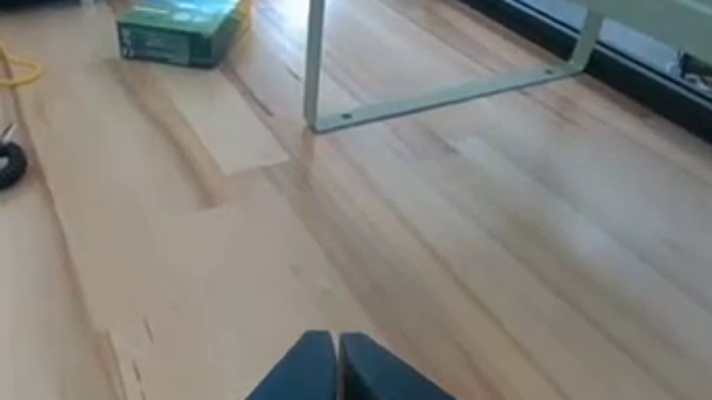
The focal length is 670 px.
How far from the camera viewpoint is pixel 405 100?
1.529 feet

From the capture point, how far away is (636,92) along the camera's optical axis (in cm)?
49.4

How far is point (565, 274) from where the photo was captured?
1.102 feet

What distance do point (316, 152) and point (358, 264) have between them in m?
0.10

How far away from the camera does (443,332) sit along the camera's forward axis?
0.30 m

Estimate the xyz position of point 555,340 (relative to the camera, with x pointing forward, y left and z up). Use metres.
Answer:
(0.298, -0.085, -0.062)

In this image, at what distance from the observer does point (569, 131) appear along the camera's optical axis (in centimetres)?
45.3

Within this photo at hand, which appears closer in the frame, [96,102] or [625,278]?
[625,278]

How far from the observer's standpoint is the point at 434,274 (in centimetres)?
32.6

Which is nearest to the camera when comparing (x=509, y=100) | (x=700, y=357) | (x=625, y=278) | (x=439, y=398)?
(x=439, y=398)

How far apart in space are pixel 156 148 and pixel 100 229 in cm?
8.0

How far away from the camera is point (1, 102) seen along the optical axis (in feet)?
1.39

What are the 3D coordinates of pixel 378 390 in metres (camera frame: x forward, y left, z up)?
(0.081, -0.003, -0.023)

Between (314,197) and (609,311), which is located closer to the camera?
(609,311)

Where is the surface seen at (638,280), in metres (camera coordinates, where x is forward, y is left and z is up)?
(0.338, -0.135, -0.040)

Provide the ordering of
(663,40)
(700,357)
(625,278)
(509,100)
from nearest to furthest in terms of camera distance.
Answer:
(663,40) → (700,357) → (625,278) → (509,100)

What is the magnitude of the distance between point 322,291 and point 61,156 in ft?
0.61

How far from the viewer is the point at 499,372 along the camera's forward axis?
281 mm

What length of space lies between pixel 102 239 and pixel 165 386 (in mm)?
100

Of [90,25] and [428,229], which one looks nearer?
[428,229]

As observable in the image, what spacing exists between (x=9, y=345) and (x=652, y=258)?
307 mm

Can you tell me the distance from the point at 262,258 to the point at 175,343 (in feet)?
0.22

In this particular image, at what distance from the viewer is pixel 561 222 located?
37.1 centimetres
